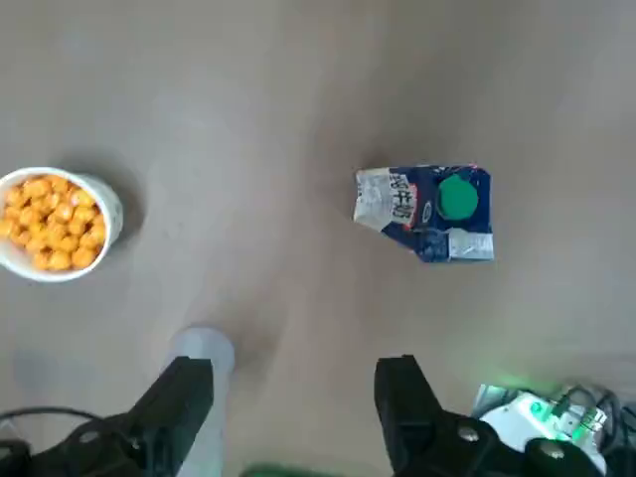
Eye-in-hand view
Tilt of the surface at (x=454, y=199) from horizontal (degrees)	12°
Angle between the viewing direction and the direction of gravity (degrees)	15°
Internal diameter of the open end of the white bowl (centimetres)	11 centimeters
